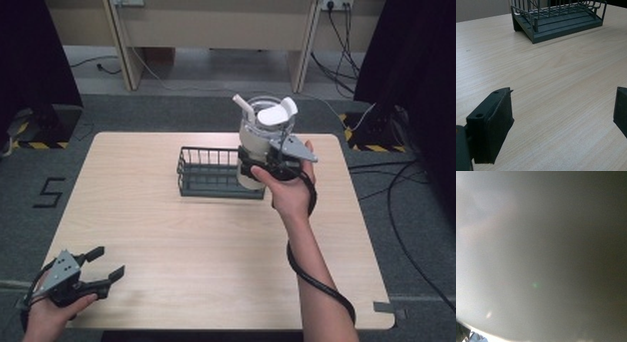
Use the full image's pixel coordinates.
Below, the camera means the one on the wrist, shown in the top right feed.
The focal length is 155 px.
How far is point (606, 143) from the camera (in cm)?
16.4
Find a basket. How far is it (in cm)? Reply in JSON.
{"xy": [557, 18], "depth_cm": 39.2}
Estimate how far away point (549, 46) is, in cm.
33.5
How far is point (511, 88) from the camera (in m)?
0.23
